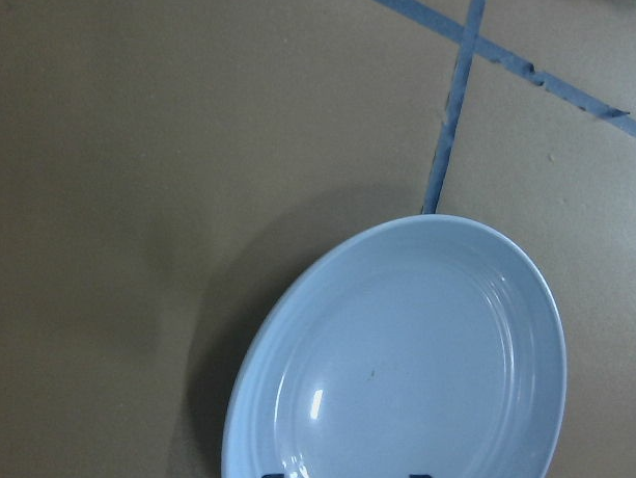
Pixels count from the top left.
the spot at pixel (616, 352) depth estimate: 13.4 inches
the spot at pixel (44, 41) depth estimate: 6.8 inches
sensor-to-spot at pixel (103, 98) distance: 7.3 inches
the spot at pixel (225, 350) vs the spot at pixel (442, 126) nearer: The spot at pixel (225, 350)
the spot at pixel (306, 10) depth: 8.5 inches
